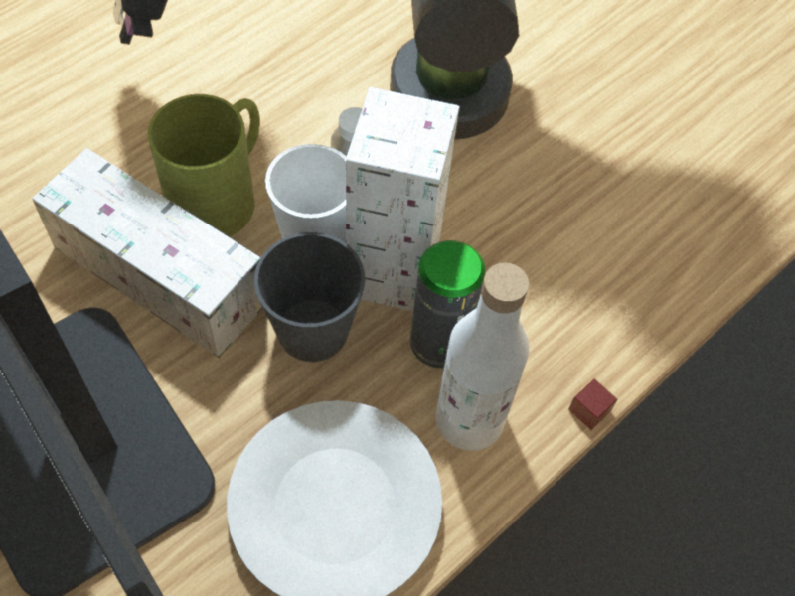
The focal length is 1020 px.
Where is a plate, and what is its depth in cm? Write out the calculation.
Location: (334, 502)
Edges: (228, 498), (441, 498)
Apparent size = 441 − 228 = 213 px
Actual size ≈ 17.3 cm
Depth = focal length × actual size ÷ apparent size = 1020 × 17.3 ÷ 213 = 82.8 cm
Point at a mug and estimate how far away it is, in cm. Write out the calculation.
Location: (203, 143)
Edges: (198, 217), (206, 95)
Apparent size = √((206 − 198)² + (217 − 95)²) = 122 px
Actual size ≈ 11.0 cm
Depth = focal length × actual size ÷ apparent size = 1020 × 11.0 ÷ 122 = 92.0 cm
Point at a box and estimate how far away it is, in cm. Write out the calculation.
Location: (151, 250)
Edges: (50, 181), (253, 317)
Apparent size = √((253 − 50)² + (317 − 181)²) = 244 px
Actual size ≈ 21.3 cm
Depth = focal length × actual size ÷ apparent size = 1020 × 21.3 ÷ 244 = 89.0 cm
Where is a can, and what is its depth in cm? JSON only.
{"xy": [444, 297], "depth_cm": 79.6}
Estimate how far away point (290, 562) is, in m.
0.81
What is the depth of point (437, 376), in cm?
90.3
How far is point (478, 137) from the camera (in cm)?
104.0
